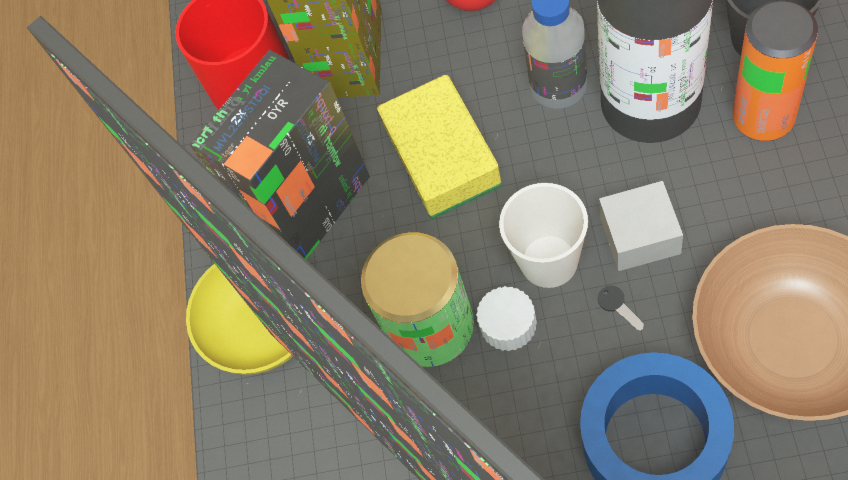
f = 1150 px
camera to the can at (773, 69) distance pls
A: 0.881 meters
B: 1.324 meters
A
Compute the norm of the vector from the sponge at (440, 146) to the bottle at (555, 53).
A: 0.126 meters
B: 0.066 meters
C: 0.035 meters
A
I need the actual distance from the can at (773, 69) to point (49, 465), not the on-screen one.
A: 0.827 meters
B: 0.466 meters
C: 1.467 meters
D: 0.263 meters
C
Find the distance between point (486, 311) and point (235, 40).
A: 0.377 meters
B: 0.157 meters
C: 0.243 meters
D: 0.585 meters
A
